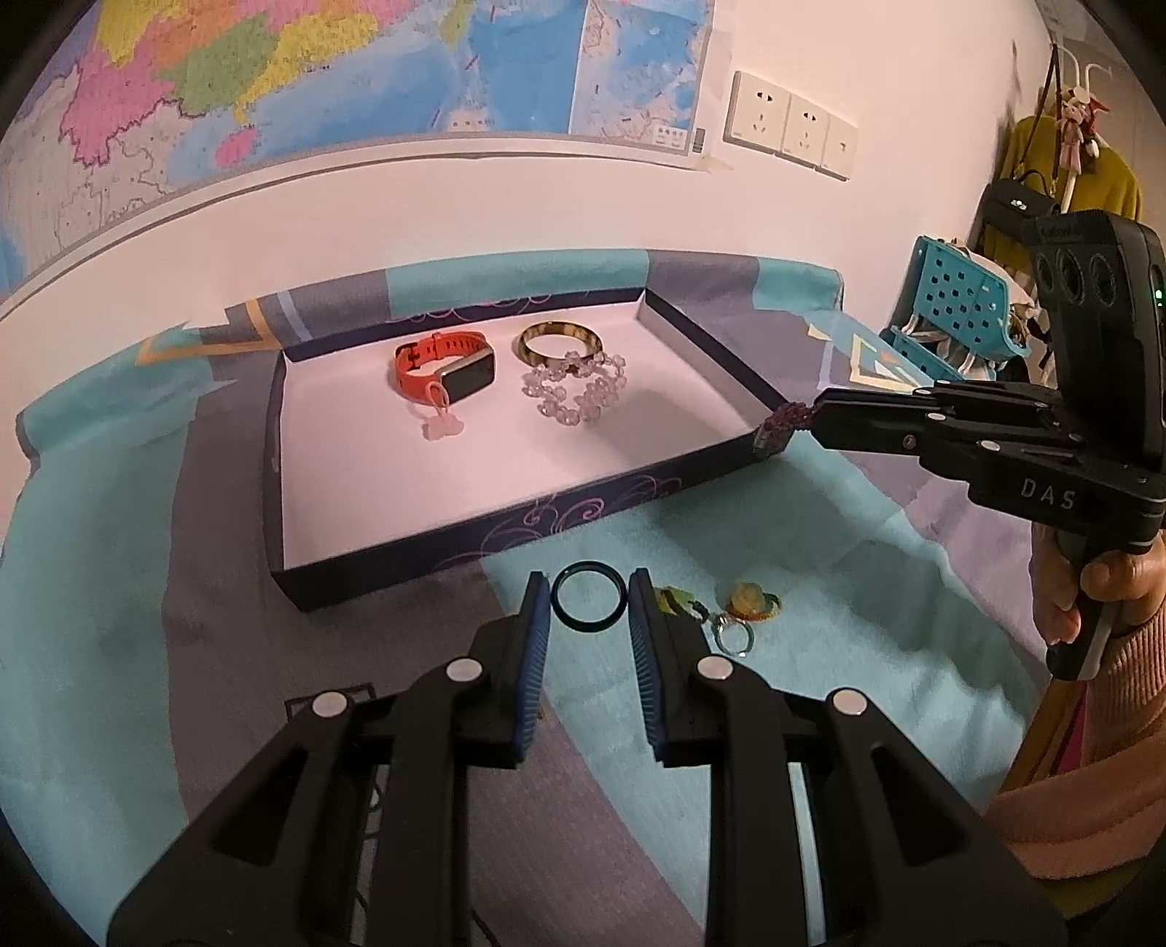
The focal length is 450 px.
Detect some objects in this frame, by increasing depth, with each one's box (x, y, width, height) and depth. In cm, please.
white shallow box: [264, 294, 520, 316]; 20.2 cm
red smart band: [395, 331, 101, 75]; 26.2 cm
gold bangle bracelet: [517, 321, 86, 48]; 32.9 cm
white wall socket: [724, 71, 67, 82]; 33.9 cm
white wall socket: [780, 95, 49, 73]; 38.6 cm
white wall socket: [821, 115, 37, 65]; 39.9 cm

